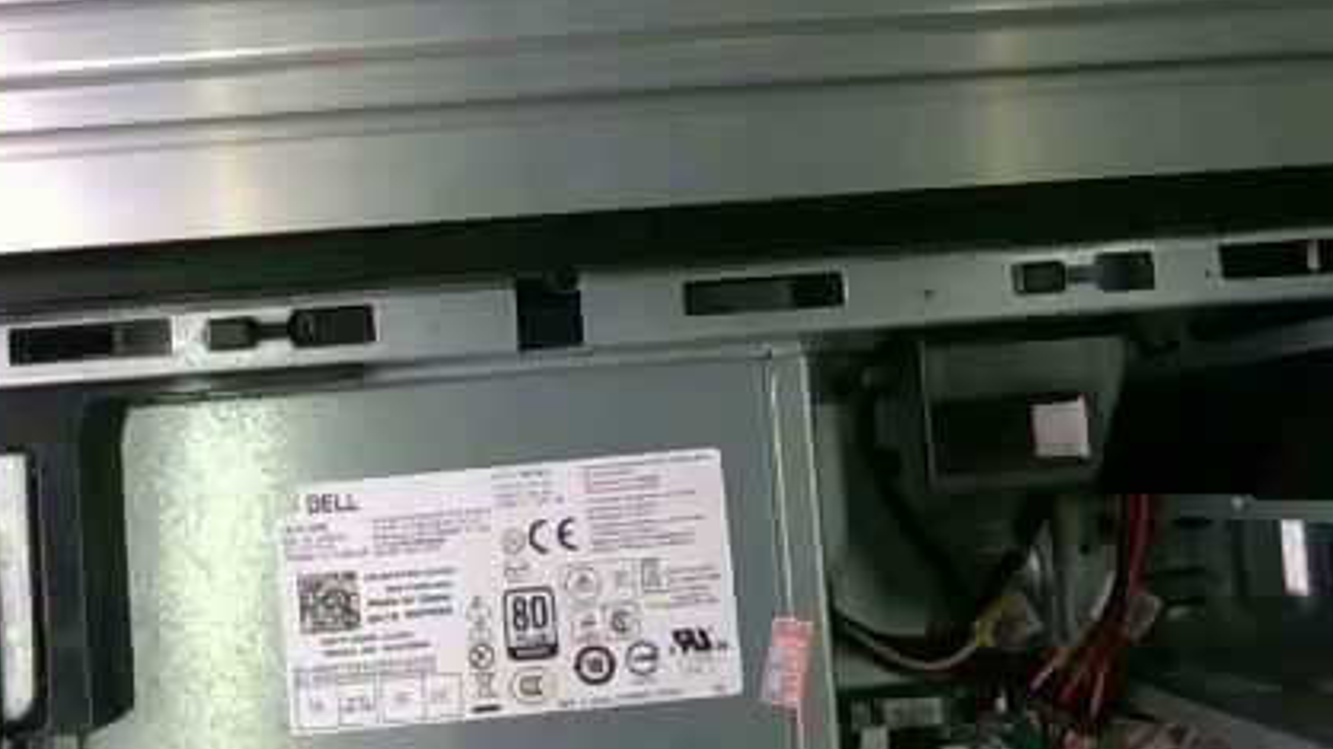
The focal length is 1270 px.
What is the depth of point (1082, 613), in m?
0.36
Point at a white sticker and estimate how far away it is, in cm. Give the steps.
Pixel: (556, 584)
Endpoints: (283, 612), (728, 572)
Size in pixels = sqrt((728 - 283)^2 + (612 - 572)^2) = 447 px
Physical size: about 7.6 cm
Depth = focal length * physical size / size in pixels = 1270 * 7.6 / 447 = 21.6 cm
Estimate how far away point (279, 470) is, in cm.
21.6
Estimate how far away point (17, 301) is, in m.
0.21
